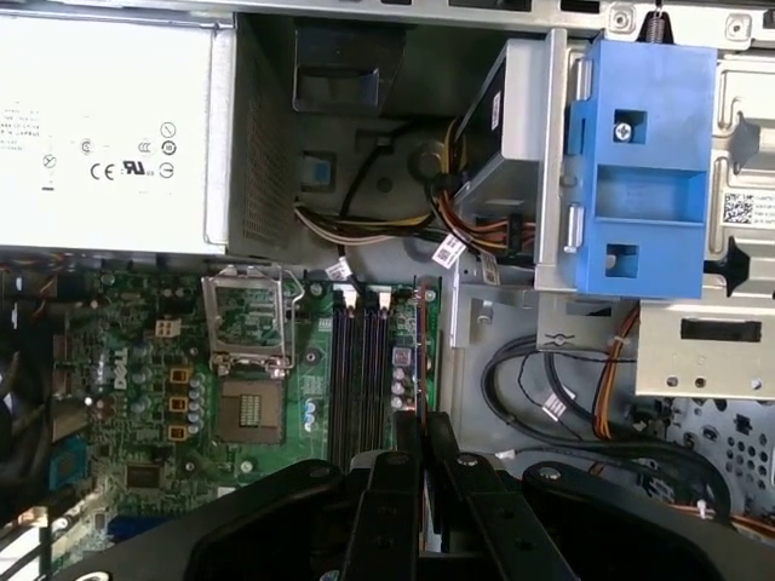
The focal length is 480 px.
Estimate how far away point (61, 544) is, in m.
0.309
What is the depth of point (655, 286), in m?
0.155
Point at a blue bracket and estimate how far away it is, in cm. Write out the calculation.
Position in the image: (642, 132)
Opposite edges: (630, 295), (645, 44)
Size in the image = √((645 − 630)² + (295 − 44)²) = 251 px
Actual size ≈ 8.1 cm
Distance from the camera = focal length × actual size ÷ size in the image = 480 × 8.1 ÷ 251 = 15.5 cm
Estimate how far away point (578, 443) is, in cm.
29.9
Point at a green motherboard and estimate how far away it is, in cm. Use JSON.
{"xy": [184, 430], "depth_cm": 30.0}
